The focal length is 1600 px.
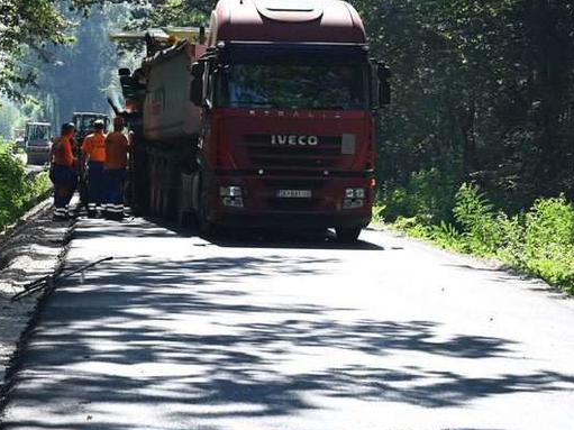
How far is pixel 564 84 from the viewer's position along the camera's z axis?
39.9 meters

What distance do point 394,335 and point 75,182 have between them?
73.0 ft

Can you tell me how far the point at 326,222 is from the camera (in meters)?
25.3

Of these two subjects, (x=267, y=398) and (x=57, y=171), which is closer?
(x=267, y=398)

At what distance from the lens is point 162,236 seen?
2719 cm

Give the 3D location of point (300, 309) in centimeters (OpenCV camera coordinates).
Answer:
(13, 89, 1523)

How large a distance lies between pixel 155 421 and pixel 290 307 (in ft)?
21.2

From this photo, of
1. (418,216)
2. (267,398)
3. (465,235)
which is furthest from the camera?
(418,216)

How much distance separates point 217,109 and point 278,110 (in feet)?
3.11

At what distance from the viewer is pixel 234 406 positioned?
9.53 m

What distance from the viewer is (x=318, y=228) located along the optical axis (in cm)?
2552

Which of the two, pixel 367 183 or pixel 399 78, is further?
pixel 399 78

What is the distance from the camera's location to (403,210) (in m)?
40.2

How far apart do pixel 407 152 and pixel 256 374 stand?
42948mm

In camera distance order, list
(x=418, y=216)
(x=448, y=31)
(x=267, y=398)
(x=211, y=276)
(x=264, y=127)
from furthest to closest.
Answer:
(x=448, y=31)
(x=418, y=216)
(x=264, y=127)
(x=211, y=276)
(x=267, y=398)

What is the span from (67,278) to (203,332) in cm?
523

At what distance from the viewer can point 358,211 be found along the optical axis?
25229 millimetres

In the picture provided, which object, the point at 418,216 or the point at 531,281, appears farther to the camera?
the point at 418,216

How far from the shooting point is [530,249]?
990 inches

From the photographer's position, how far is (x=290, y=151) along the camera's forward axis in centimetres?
2484

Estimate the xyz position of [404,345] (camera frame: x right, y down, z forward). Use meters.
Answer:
(0.93, 1.03, 12.77)

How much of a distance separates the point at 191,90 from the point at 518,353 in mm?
15207

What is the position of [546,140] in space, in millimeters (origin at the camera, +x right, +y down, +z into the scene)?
(6419, -1839, 39701)
